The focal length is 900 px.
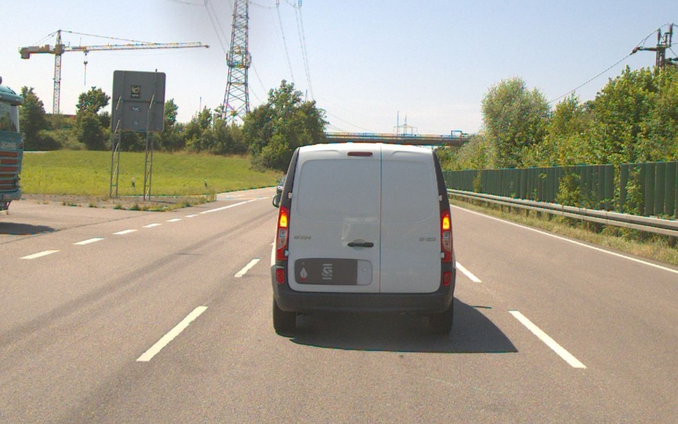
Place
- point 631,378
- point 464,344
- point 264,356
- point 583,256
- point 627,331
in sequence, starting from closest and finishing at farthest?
point 631,378 < point 264,356 < point 464,344 < point 627,331 < point 583,256

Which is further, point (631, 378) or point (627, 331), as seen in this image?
point (627, 331)

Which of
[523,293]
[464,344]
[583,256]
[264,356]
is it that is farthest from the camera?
[583,256]

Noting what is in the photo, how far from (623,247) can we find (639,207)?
1.68 meters

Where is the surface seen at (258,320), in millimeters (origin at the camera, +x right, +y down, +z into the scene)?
(-827, 1067, 9463)

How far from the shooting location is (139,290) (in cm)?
1175

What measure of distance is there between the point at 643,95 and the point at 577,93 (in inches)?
612

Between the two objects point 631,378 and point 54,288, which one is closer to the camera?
point 631,378

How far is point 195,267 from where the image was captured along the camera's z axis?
14.8 m

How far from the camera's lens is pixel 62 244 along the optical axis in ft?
59.4

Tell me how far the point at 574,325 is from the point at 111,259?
29.5 feet

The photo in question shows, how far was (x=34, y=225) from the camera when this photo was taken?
76.3ft

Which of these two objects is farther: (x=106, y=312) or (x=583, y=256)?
(x=583, y=256)

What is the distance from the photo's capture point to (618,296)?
1160cm

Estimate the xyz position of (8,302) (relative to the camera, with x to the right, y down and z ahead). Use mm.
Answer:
(-3829, 997, 10694)

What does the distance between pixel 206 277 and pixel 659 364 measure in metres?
7.48

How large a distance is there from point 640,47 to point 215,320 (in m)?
42.2

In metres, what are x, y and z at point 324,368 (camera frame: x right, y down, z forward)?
(-0.13, 1.34, 8.18)

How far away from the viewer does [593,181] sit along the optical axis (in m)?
25.8

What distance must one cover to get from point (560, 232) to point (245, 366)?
19.7 metres

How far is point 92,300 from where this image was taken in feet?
35.1

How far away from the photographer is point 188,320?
30.8 ft

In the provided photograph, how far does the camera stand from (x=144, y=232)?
2237 centimetres
